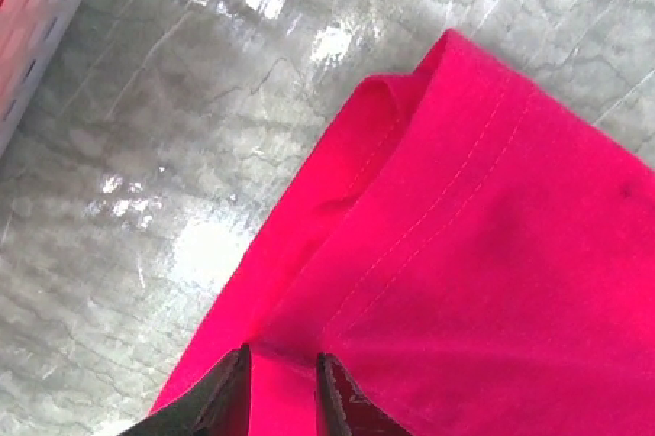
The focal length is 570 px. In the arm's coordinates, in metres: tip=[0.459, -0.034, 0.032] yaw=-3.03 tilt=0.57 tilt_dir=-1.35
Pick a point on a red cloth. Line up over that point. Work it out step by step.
Red cloth: pixel (518, 291)
Where the gripper would land: (286, 350)
Error right in the image ~ 0.061 m
Error up in the image ~ 0.020 m
Image right, in the arm's axes = (cos(yaw), sin(yaw)) = (cos(-3.03), sin(-3.03)) = (-0.994, -0.111)
Image up, in the arm's axes = (-sin(yaw), cos(yaw)) = (0.111, -0.994)
Move = error right * image right + error up * image up = 0.061 * (-0.994, -0.111) + 0.020 * (0.111, -0.994) = (-0.058, -0.027) m
New position = tip + move = (0.459, -0.034) + (-0.058, -0.027) = (0.401, -0.061) m
Length of the move = sqrt((-0.058)**2 + (-0.027)**2) = 0.064 m
Lined up already (within 0.02 m)? 0.064 >= 0.02, so no
